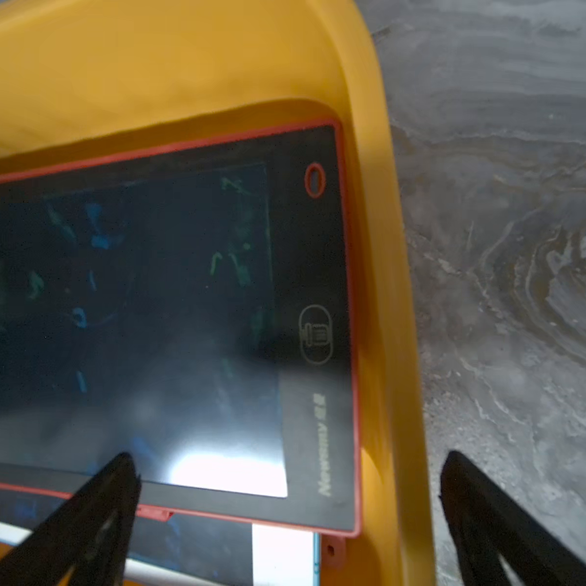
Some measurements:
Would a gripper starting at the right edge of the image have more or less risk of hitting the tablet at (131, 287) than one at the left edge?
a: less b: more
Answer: a
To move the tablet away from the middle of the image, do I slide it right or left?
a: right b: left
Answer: b
